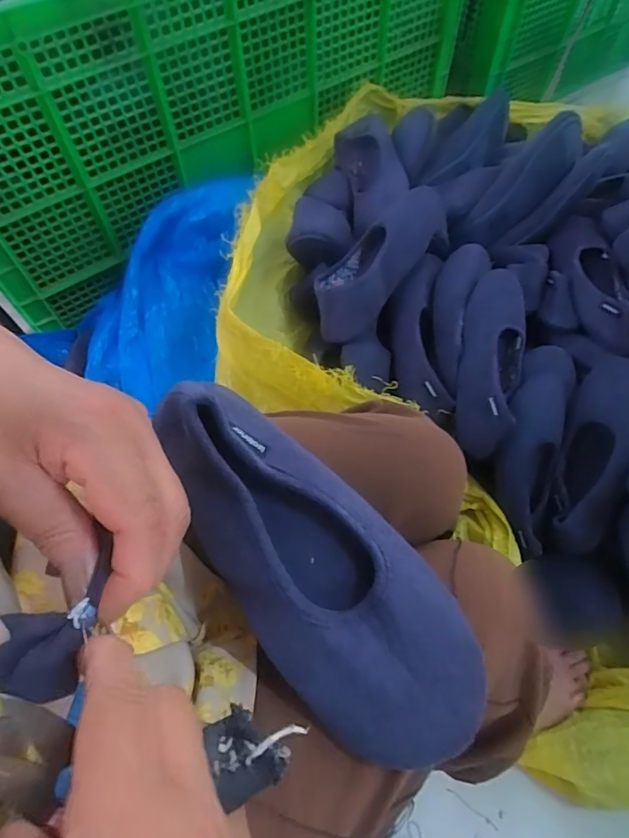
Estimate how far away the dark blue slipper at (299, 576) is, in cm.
27.7
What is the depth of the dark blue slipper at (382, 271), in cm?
69.5
